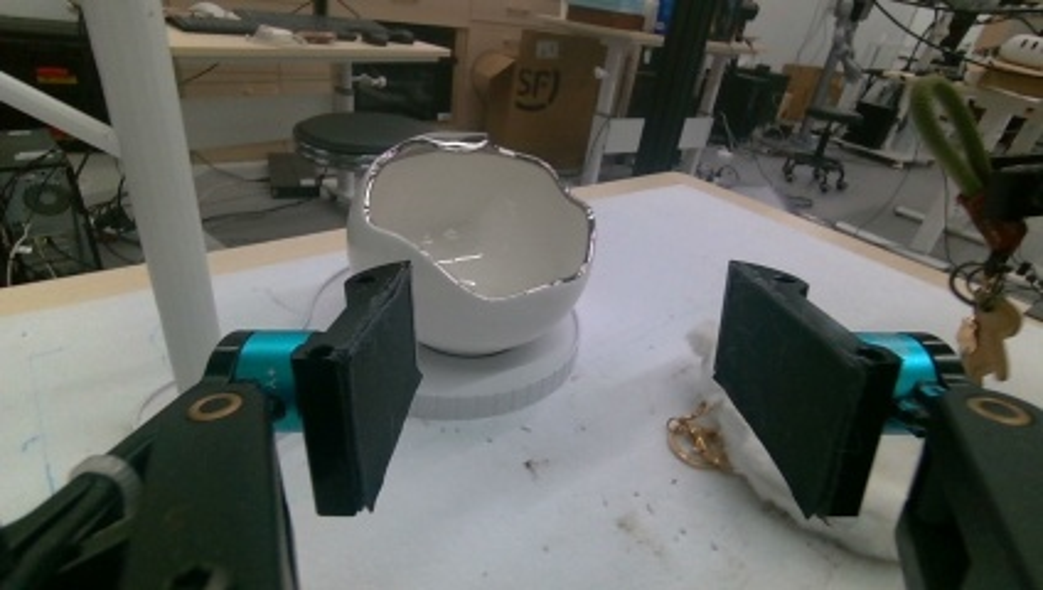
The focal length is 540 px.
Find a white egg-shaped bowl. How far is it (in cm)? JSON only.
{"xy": [466, 210], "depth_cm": 34.0}
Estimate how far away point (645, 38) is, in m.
2.063
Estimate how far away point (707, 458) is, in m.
0.277
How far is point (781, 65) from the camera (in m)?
3.774
